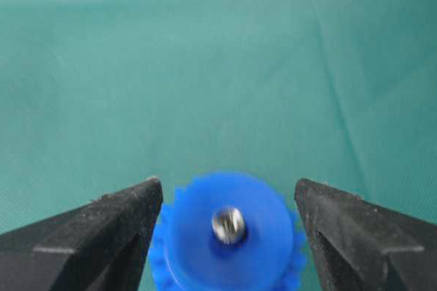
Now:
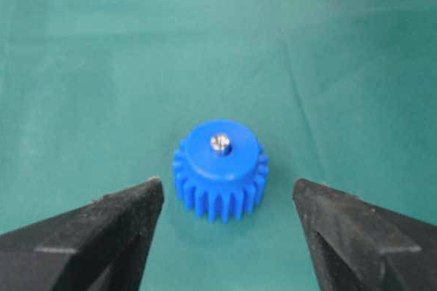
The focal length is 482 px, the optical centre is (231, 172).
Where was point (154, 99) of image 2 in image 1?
[119, 116]
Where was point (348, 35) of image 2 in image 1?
[406, 15]
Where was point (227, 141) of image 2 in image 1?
[239, 222]
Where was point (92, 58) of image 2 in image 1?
[24, 46]
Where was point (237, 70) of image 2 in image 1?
[246, 69]
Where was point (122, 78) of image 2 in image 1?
[70, 80]
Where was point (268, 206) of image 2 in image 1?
out of view
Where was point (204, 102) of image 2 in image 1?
[197, 121]
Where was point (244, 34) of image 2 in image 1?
[254, 11]
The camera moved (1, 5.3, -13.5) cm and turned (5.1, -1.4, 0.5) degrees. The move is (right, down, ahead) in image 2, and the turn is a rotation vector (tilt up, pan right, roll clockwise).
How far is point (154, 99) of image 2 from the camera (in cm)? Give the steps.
Match in image 1: (119, 116)
Lens distortion: small
Corrected for the turn = (119, 116) rotated by (-5.1, 1.4, -0.5) degrees = (132, 160)
Parallax in y = 160 - 99 = 61 px
Pixels from centre = 160 - 172 = -12 px
Depth = (focal length · move down - pixels from centre · move ahead) / parallax = (482 · 5.3 - (-12) · (-13.5)) / 61 = (2554.6 - 162) / 61 = 2392.6 / 61 = 39.2 cm
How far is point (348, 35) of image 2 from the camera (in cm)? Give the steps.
Match in image 1: (406, 15)
Lens distortion: small
Corrected for the turn = (406, 15) rotated by (-5.1, 1.4, -0.5) degrees = (414, 59)
Parallax in x = 414 - 348 = 66 px
Pixels from centre = 414 - 231 = 183 px
Depth = (focal length · move right - pixels from centre · move ahead) / parallax = (482 · 1 - 183 · (-13.5)) / 66 = (482 - (-2470.5)) / 66 = 2952.5 / 66 = 44.7 cm
